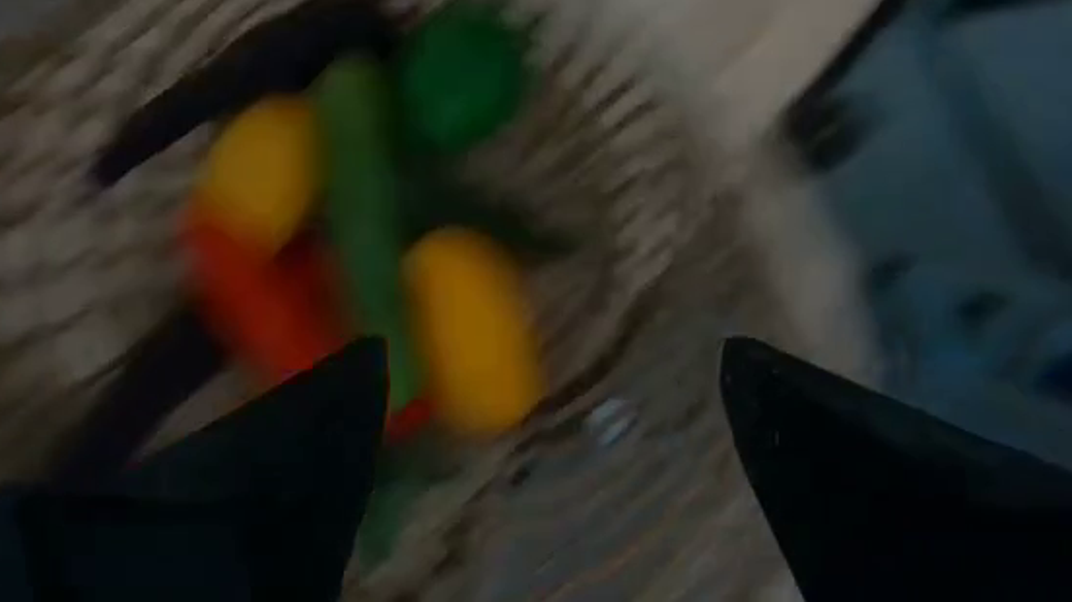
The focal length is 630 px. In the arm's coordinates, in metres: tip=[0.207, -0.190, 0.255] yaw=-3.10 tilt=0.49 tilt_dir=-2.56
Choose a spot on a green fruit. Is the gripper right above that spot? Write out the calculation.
Green fruit: pixel (463, 57)
Spot straight below the gripper: (339, 255)
Gap right in the picture: about 0.056 m
Gap up in the picture: about 0.094 m
Picture right, in the arm's axes = (cos(yaw), sin(yaw)) = (cos(-3.10), sin(-3.10)) = (-0.999, -0.042)
Picture up, in the arm's axes = (-sin(yaw), cos(yaw)) = (0.042, -0.999)
Move = gap right * picture right + gap up * picture up = 0.056 * (-0.999, -0.042) + 0.094 * (0.042, -0.999) = (-0.052, -0.096) m
Target = tip + move = (0.207, -0.190) + (-0.052, -0.096) = (0.155, -0.286) m
Distance to move = sqrt((-0.052)^2 + (-0.096)^2) = 0.109 m
Lined up (within 0.02 m)? 0.109 >= 0.02, so no
